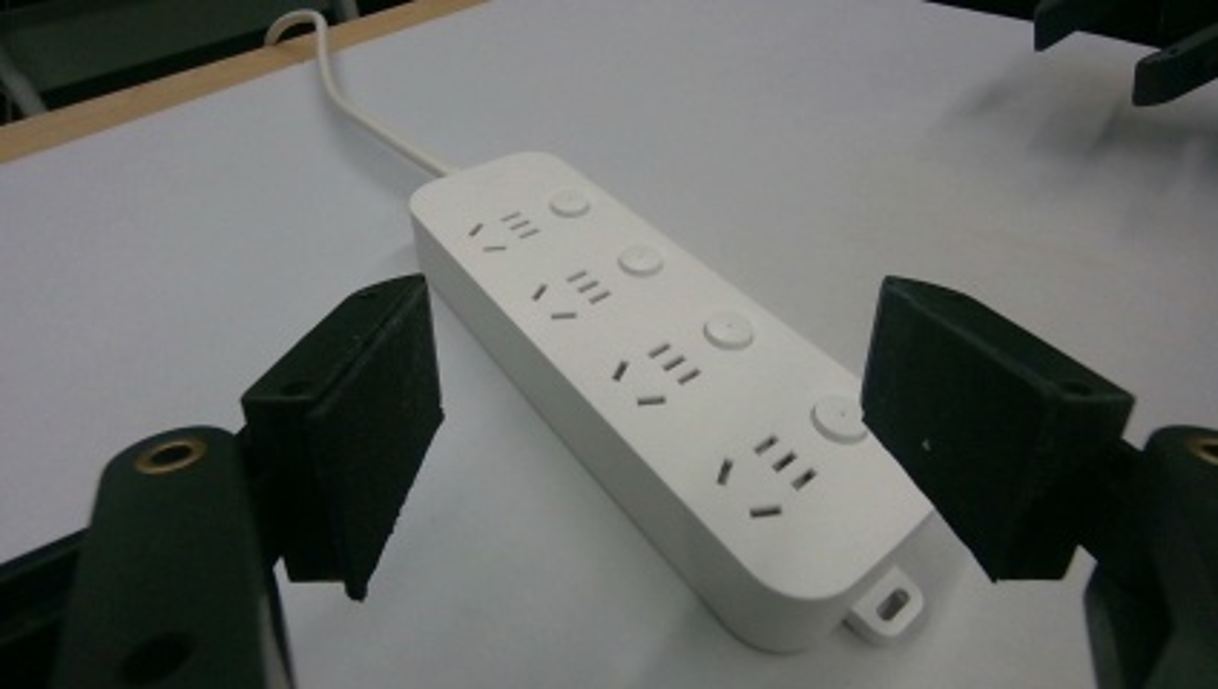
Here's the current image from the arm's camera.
How far into the scene is the power strip, counting from the camera in cm? Number only.
17.1
Quick one: the round white button near x=840, y=423 or the round switch near x=642, y=259, which is farther out from the camera?
round switch
Distance of the round switch near x=642, y=259 relative to the round white button near x=840, y=423 in cm? Number only.
8.5
